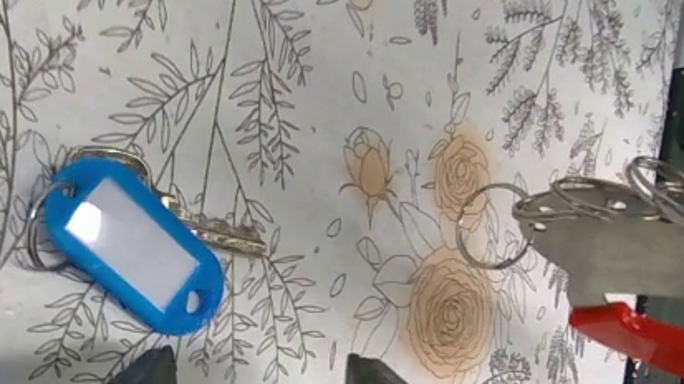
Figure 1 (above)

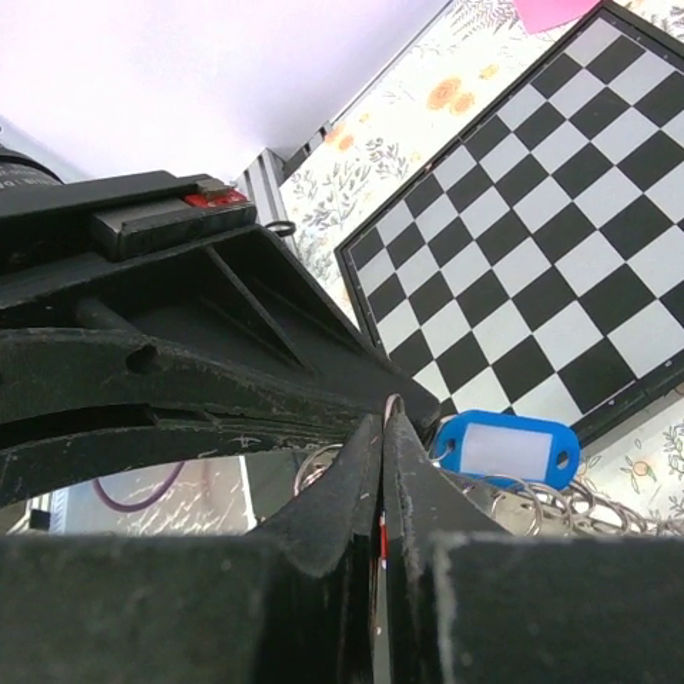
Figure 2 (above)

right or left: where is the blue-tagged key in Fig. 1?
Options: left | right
left
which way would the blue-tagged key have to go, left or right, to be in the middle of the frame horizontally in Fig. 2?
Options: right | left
left
